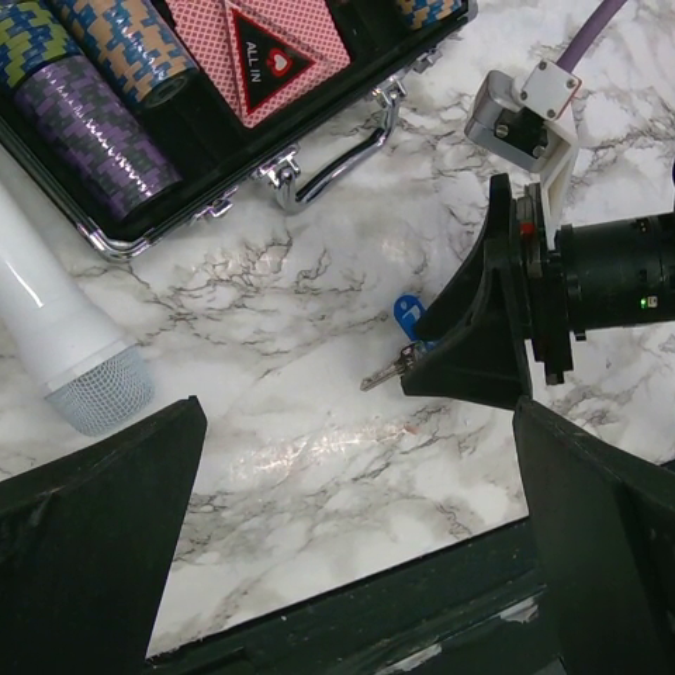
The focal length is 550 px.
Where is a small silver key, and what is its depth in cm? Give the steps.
Pixel: (384, 376)
Edges: (364, 391), (422, 347)
Size in pixels = sqrt((422 - 364)^2 + (391 - 347)^2) = 73 px
Actual size: about 5.2 cm
Distance = focal length * actual size / size in pixels = 550 * 5.2 / 73 = 39.2 cm
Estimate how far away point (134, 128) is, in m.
0.256
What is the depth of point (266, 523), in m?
0.333
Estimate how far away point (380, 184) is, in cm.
37.7
